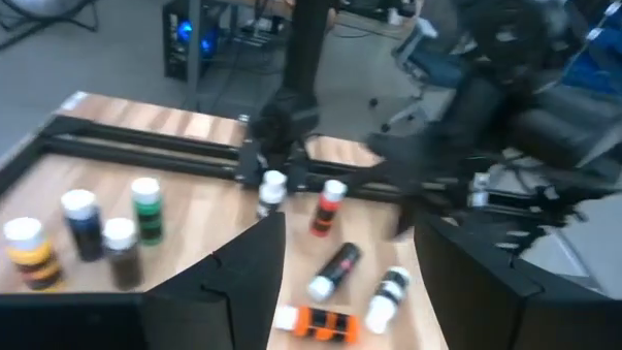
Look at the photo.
[INFO] offset to the orange paint bottle at column 319, row 324, gripper frame: left: 20 mm; down: 259 mm; forward: 215 mm
[INFO] L/R of the green white-capped bottle at column 146, row 196 w.r.t. gripper: left
[INFO] the smooth dark cylindrical bottle at column 80, row 212 depth along approach from the fingertips: 233 mm
